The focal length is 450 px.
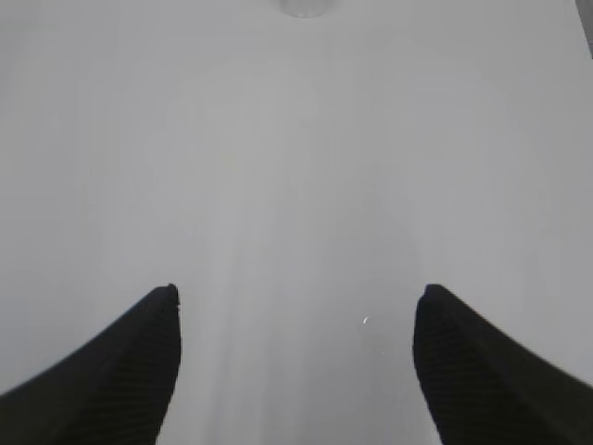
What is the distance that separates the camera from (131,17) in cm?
46.9

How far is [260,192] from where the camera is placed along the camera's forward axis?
36.5 cm

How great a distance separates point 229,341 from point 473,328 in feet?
0.80

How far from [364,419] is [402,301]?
80mm

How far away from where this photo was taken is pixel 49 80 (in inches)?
17.09

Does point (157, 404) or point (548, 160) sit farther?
point (548, 160)

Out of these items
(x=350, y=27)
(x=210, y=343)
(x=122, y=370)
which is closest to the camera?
(x=122, y=370)

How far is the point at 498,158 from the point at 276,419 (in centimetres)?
25.8

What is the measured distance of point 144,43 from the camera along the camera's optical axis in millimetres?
451

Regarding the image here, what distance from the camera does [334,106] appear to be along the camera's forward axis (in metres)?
0.40

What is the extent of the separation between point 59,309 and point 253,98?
230mm

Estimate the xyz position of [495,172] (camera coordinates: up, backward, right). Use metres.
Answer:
(0.026, -0.361, 0.155)

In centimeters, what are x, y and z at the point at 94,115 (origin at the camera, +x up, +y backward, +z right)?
(8.1, -41.2, -18.4)

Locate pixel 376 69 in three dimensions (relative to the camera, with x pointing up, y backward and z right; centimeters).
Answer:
(12.5, -41.9, 7.2)

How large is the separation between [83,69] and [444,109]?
338 mm

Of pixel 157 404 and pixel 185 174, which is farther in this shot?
pixel 185 174

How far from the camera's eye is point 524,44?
1.384 feet

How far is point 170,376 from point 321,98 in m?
0.33

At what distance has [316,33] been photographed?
443mm

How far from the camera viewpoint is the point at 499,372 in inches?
3.10

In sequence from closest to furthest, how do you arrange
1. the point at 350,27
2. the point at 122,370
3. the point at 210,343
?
the point at 122,370 < the point at 210,343 < the point at 350,27

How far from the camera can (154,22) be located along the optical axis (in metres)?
0.46
